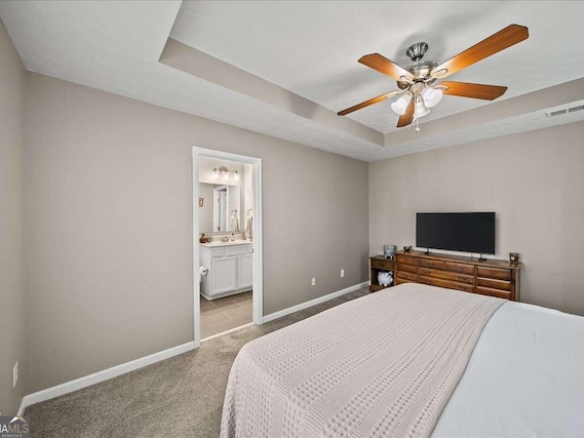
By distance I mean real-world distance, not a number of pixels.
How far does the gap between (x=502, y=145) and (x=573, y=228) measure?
1.24 metres

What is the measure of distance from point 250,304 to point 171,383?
1.86m

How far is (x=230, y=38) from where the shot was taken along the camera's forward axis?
175 cm

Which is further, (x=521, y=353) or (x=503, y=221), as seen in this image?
(x=503, y=221)

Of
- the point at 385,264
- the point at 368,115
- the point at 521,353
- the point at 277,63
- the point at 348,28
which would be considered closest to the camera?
the point at 521,353

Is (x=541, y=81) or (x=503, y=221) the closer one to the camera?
(x=541, y=81)

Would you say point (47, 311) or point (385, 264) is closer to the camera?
point (47, 311)

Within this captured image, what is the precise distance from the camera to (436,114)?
120 inches

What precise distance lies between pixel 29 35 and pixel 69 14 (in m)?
0.38

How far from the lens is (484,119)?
2.82 m

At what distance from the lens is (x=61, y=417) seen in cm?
169

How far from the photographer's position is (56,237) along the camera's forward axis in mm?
1901

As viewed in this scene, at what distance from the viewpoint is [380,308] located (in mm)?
1828

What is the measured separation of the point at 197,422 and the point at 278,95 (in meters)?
2.70

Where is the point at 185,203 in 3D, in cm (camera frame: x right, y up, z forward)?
(-108, 16, 252)

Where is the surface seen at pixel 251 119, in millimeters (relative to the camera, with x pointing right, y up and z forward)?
(-429, 1071, 2681)

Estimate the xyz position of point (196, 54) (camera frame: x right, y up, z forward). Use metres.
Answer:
(-0.72, 1.24, 1.89)

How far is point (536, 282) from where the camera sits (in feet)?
9.98

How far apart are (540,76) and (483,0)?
135 centimetres

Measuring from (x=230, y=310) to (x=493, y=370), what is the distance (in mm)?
3145

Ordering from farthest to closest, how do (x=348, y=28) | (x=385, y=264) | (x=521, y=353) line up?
(x=385, y=264) > (x=348, y=28) > (x=521, y=353)

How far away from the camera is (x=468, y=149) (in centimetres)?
353

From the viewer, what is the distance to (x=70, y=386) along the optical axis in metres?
1.94
